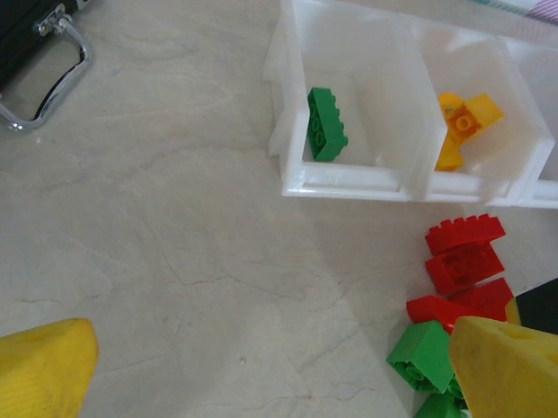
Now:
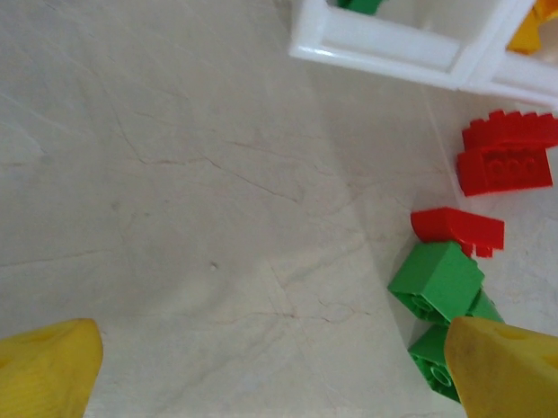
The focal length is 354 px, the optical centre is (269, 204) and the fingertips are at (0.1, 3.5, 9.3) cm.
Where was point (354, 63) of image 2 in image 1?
[329, 194]
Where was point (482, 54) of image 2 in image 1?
[418, 176]
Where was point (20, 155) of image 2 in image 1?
[97, 289]
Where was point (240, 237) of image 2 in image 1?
[260, 335]
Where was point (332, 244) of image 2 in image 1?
[333, 332]
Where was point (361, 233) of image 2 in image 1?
[355, 320]
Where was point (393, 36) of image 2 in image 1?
[352, 174]
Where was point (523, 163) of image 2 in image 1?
[476, 257]
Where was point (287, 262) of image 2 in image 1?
[299, 352]
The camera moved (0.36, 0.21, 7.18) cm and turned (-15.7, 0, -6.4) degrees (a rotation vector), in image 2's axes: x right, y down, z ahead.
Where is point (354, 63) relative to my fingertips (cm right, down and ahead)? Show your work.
Same point in image 1: (329, 194)
Lens distortion: small
Corrected for the turn = (329, 194) rotated by (15.7, 0, 6.4) degrees = (338, 101)
Parallax in y = 101 - 63 = 38 px
Pixels from centre = 101 - 204 = -103 px
Depth = (focal length * move down - pixels from centre * move ahead) / parallax = (354 * 0.21 - (-103) * 7.18) / 38 = (74.34 - (-739.54)) / 38 = 813.88 / 38 = 21.4 cm
Right of the camera = (x - centre x) * depth / focal length = (354 - 269) * 21.4 / 354 = 5.1 cm
Down from the camera = (y - centre y) * depth / focal length = (63 - 204) * 21.4 / 354 = -8.5 cm
Offset = (right, down, depth) - fingertips = (5.1, -8.5, 21.4) - (0.1, 3.5, 9.3) = (5.0, -12.0, 12.1) cm
Between the fingers? no
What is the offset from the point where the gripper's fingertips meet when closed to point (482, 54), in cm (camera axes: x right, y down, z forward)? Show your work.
Same point in image 1: (418, 176)
Lens distortion: small
Corrected for the turn = (418, 176) rotated by (15.7, 0, 6.4) degrees = (434, 92)
Parallax in x = 434 - 482 = -48 px
Pixels from centre = 434 - 269 = 165 px
Depth = (focal length * move right - pixels from centre * move ahead) / parallax = (354 * 0.36 - 165 * 7.18) / (-48) = (127.44 - 1184.7) / (-48) = -1057.26 / (-48) = 22.0 cm
Right of the camera: about 13.4 cm
Down from the camera: about -9.4 cm
Offset = (right, down, depth) - fingertips = (13.4, -9.4, 22.0) - (0.1, 3.5, 9.3) = (13.3, -12.9, 12.7) cm
Between the fingers? no
